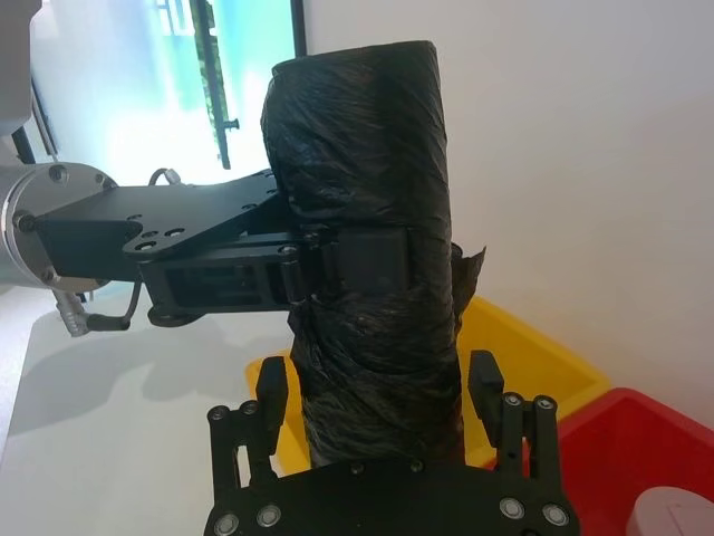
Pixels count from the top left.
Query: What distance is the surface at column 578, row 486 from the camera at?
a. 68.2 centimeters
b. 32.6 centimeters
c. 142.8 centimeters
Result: b. 32.6 centimeters
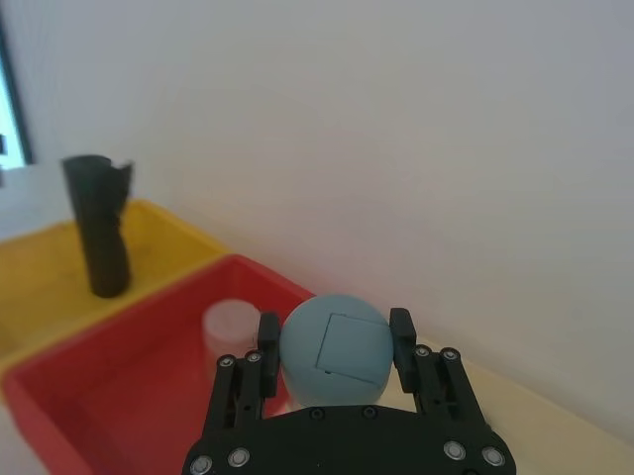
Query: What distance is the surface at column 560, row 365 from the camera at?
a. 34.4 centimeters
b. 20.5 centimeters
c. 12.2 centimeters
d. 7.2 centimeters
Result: a. 34.4 centimeters
